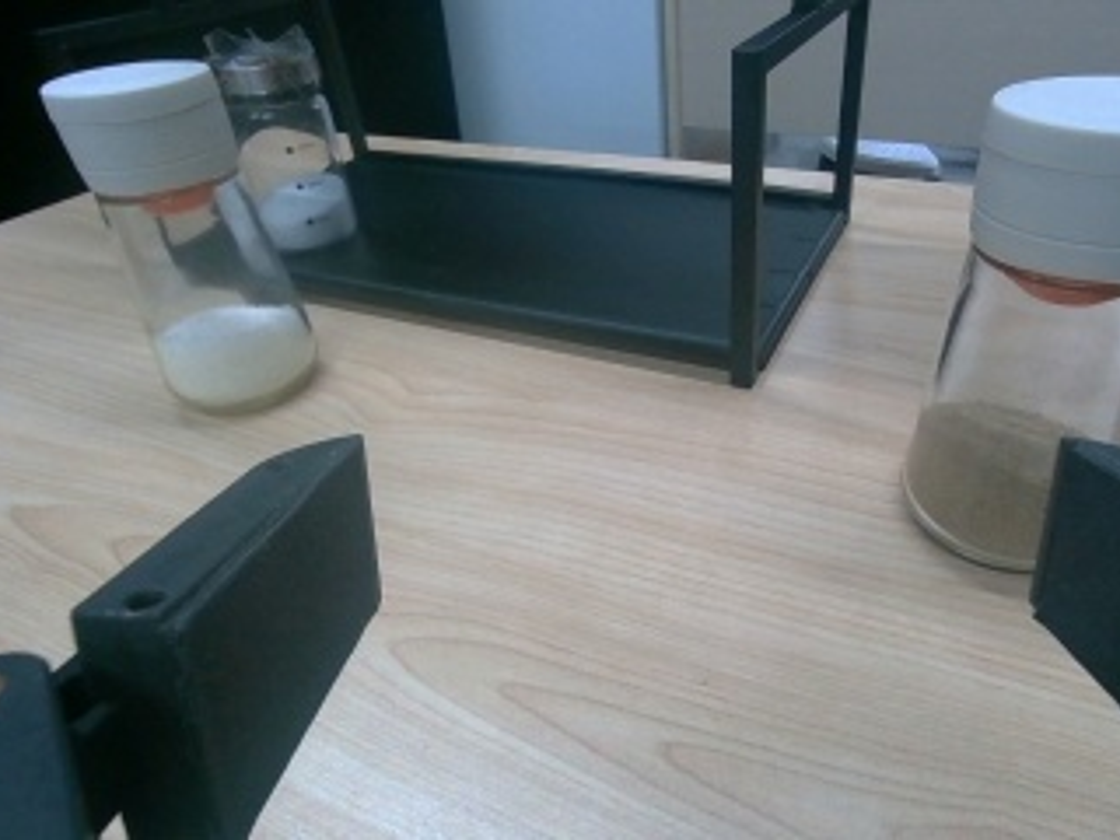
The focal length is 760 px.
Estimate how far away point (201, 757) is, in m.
0.060
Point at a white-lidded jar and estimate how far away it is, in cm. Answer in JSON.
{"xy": [138, 113], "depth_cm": 27.5}
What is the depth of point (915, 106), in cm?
144.6
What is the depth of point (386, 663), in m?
0.238
